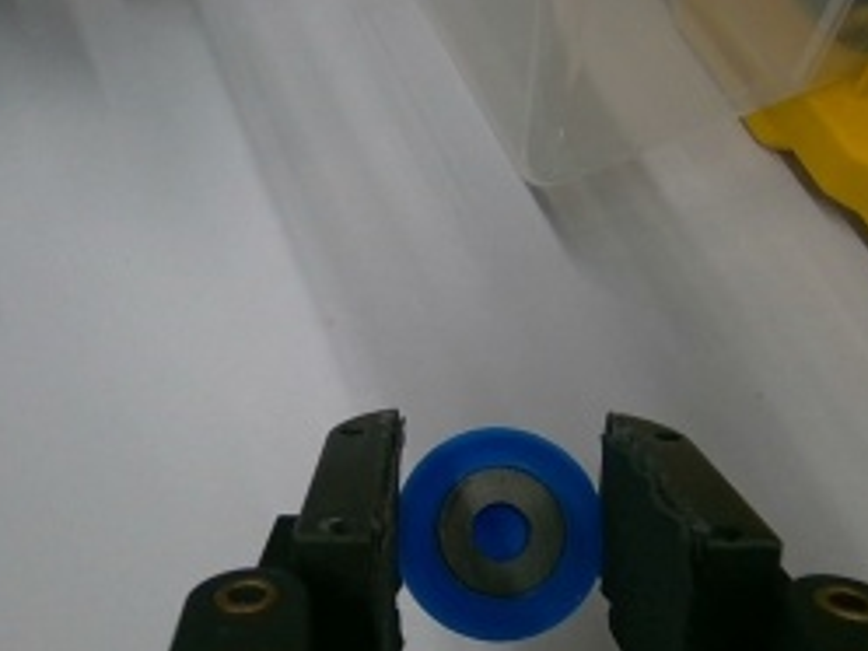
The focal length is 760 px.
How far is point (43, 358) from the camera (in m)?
0.187
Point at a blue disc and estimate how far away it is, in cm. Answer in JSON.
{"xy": [502, 512], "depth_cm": 8.6}
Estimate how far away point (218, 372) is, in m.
0.185
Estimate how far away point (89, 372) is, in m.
0.186
